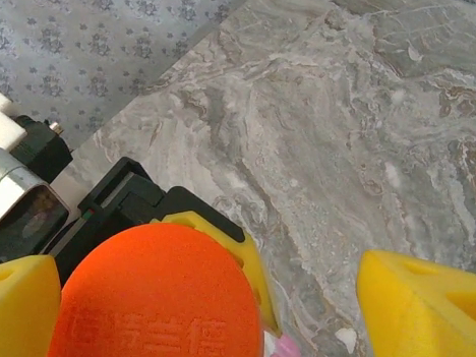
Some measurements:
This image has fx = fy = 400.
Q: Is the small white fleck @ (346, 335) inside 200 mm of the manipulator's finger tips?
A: No.
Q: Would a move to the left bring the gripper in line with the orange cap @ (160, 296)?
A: Yes.
